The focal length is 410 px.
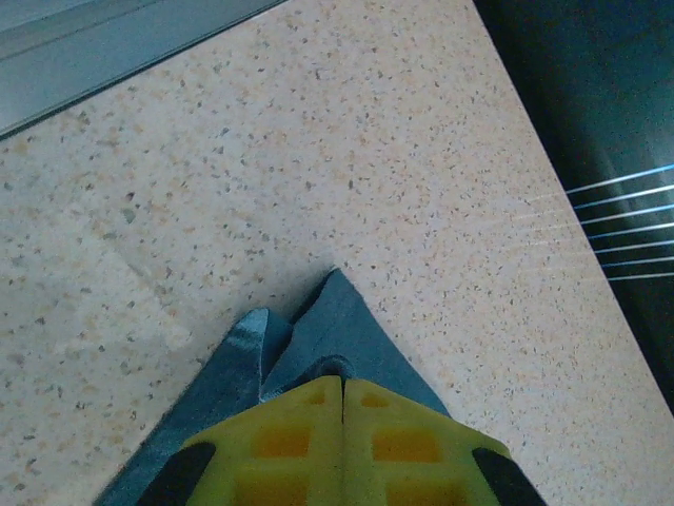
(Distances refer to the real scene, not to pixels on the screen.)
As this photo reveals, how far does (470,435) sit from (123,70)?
0.547 feet

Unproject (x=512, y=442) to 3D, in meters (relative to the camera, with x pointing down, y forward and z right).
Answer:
(0.126, 0.271, 0.117)

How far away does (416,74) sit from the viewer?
25.6cm

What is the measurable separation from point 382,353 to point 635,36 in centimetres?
28.7

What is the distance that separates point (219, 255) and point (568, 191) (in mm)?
350

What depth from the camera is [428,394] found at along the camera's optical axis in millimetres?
226

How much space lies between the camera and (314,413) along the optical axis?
7.4 centimetres

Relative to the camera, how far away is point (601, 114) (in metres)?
0.329

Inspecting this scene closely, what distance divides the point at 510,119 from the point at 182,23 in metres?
0.251

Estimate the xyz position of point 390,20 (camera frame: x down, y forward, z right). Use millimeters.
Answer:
(-141, 248, 32)

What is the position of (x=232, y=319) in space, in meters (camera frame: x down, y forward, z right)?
(0.027, 0.166, -0.042)

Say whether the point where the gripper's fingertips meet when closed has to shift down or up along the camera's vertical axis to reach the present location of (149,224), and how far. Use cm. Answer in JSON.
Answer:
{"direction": "up", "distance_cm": 4.5}

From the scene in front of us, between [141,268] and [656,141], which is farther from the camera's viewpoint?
[656,141]

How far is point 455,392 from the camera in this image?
0.242 m

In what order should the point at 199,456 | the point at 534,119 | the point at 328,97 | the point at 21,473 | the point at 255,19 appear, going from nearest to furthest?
the point at 199,456 < the point at 21,473 < the point at 255,19 < the point at 328,97 < the point at 534,119

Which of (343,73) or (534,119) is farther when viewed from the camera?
(534,119)

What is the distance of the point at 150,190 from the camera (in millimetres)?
153

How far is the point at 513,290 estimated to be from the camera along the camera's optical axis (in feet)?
0.961

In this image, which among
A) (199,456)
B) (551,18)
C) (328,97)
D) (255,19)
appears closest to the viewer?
(199,456)

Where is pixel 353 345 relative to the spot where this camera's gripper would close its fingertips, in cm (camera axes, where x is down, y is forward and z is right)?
(1.0, 10.4, 0.7)

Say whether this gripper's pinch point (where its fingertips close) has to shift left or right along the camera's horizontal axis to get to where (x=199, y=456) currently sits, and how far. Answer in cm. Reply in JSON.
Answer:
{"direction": "left", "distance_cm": 2.2}

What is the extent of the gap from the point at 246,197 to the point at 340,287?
6.1cm

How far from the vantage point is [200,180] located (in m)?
0.165

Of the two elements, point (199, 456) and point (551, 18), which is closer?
point (199, 456)

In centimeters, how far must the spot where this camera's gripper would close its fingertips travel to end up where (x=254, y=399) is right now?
7.8

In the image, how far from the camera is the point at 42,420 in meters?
0.126

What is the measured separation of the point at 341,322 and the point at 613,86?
0.290m
